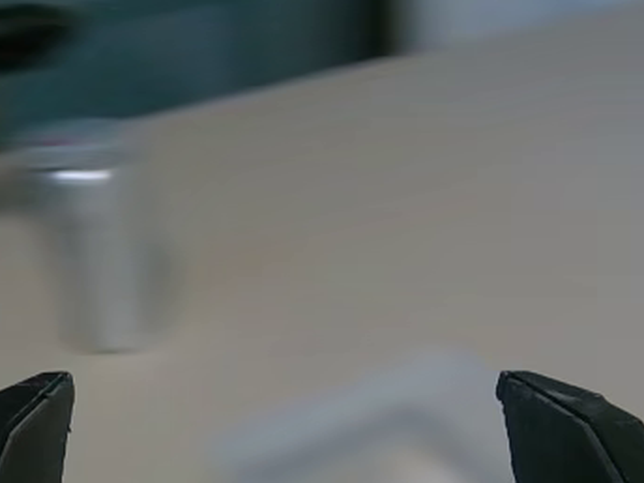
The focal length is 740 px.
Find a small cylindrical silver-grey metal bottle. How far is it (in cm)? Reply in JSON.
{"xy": [94, 197], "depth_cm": 37.0}
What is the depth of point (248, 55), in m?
1.482
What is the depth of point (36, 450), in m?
0.108
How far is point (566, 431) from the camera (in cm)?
10.2
